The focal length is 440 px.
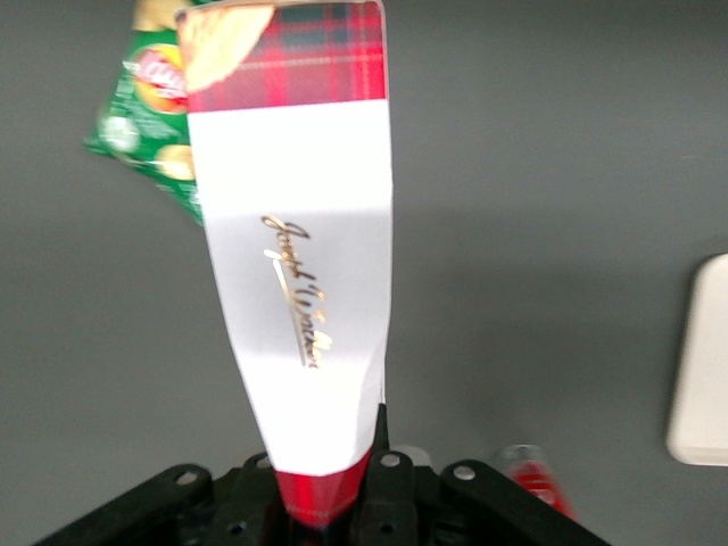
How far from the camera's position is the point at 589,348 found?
499 mm

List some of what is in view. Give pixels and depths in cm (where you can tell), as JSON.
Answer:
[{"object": "red bottle", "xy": [535, 479]}, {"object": "tray", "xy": [704, 364], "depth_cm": 49.9}, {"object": "green chip bag", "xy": [142, 102], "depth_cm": 41.0}]

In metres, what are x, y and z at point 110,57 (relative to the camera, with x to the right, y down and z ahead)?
(-0.253, -0.219, 0.432)

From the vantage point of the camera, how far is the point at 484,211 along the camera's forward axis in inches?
18.45

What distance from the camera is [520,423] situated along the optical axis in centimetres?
52.6

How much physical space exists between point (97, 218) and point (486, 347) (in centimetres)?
45.5

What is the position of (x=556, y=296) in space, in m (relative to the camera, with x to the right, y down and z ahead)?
(0.210, 0.019, 0.487)

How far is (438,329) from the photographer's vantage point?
19.75 inches

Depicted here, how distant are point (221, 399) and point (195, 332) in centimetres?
8.9

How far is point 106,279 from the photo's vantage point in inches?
19.56

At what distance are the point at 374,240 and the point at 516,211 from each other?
0.425 m

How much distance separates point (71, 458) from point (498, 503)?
25.47 inches

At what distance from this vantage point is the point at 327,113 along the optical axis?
0.233ft

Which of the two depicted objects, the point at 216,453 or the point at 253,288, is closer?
the point at 253,288

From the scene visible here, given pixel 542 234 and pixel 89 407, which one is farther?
pixel 89 407

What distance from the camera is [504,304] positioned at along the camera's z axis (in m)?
0.492

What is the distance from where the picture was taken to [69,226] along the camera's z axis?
0.483 meters
